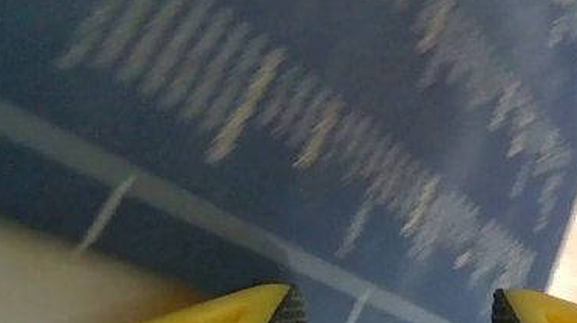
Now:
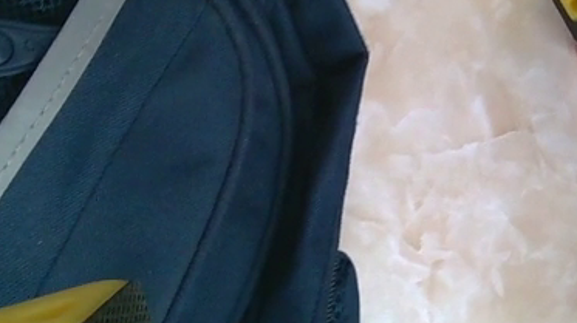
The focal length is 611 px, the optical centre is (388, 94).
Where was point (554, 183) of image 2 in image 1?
out of view
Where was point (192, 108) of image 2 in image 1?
out of view
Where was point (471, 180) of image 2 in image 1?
out of view
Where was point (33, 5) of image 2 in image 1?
out of view
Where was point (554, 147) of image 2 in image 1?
out of view
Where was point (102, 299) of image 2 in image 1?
on the gripper
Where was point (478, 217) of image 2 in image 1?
out of view
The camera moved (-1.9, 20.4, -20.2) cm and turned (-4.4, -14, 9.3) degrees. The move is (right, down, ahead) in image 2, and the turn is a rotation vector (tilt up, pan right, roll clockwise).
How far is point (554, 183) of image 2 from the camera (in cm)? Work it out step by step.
In image 1: out of view, so can't triangulate
Estimated depth ≈ 36.4 cm
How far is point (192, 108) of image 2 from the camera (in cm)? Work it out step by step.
In image 1: out of view, so can't triangulate
Estimated depth ≈ 16.8 cm
